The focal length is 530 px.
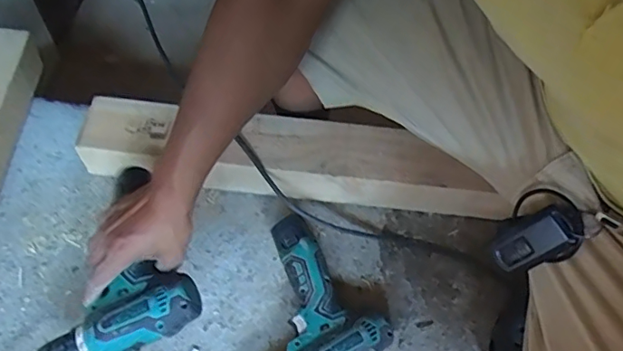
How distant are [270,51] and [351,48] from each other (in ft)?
0.35

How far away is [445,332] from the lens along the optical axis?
662 millimetres

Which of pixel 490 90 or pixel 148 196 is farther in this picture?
pixel 148 196

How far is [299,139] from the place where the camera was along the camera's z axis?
72.1 cm

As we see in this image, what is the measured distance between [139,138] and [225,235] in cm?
17.2

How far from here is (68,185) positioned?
748 millimetres

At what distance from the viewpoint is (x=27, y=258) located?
0.68m

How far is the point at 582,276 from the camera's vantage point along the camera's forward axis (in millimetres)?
392

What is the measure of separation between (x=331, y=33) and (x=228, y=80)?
12.5 cm

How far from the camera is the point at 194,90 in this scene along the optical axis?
496 mm

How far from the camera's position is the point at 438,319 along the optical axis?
26.39 inches

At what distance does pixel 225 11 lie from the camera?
455 mm

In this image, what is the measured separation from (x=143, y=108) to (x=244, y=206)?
0.19m

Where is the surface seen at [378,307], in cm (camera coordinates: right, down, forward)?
(8.4, 16.5, 66.7)

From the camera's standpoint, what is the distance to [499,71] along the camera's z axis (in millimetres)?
469

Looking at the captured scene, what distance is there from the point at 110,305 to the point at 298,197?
29.9 centimetres

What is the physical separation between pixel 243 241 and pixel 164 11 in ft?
3.15

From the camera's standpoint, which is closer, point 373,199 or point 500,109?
point 500,109

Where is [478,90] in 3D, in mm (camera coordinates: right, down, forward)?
(150, -77, 478)

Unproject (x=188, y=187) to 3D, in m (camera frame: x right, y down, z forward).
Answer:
(-0.122, 0.012, 0.527)

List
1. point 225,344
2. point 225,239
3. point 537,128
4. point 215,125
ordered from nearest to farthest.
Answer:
point 537,128 < point 215,125 < point 225,344 < point 225,239

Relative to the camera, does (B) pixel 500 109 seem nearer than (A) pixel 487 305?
Yes

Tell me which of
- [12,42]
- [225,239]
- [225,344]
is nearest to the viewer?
[225,344]
